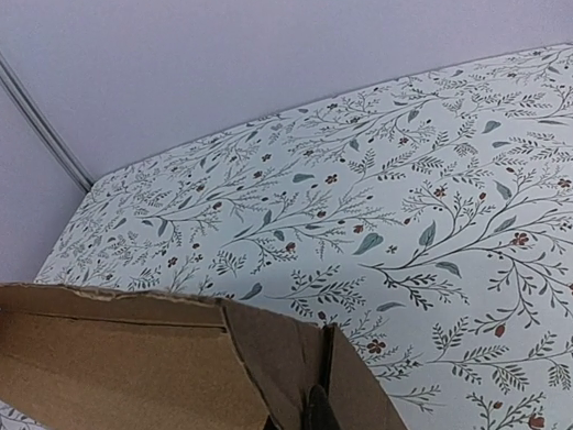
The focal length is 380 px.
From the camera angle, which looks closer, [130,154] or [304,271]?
[304,271]

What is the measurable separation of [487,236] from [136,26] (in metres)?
0.640

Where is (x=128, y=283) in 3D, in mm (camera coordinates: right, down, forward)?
(-224, 97, 494)

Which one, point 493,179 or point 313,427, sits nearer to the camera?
point 313,427

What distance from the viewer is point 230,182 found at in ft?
1.863

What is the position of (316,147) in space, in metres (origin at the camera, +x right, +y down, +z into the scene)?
(0.043, -0.097, 0.536)

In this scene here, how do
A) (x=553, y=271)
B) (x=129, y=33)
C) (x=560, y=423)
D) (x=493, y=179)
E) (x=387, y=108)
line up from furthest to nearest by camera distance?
(x=129, y=33)
(x=387, y=108)
(x=493, y=179)
(x=553, y=271)
(x=560, y=423)

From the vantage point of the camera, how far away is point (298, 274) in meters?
0.382

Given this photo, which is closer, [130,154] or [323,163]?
[323,163]

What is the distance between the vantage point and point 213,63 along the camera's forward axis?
0.622 m

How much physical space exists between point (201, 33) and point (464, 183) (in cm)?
48.6

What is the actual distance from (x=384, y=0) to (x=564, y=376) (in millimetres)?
544

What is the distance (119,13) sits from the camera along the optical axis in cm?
56.5

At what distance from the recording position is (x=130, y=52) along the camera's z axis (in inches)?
24.42

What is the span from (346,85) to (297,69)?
0.295ft

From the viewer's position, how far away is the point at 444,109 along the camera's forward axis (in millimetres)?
478

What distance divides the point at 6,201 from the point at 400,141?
776mm

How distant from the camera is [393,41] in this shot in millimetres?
548

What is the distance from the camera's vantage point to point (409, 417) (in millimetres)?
237

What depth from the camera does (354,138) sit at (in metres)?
0.515

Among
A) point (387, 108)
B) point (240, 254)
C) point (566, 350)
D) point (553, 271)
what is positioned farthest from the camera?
point (387, 108)

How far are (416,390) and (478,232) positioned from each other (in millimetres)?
160

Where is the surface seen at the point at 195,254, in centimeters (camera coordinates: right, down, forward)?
(-11.8, 5.1, 47.5)
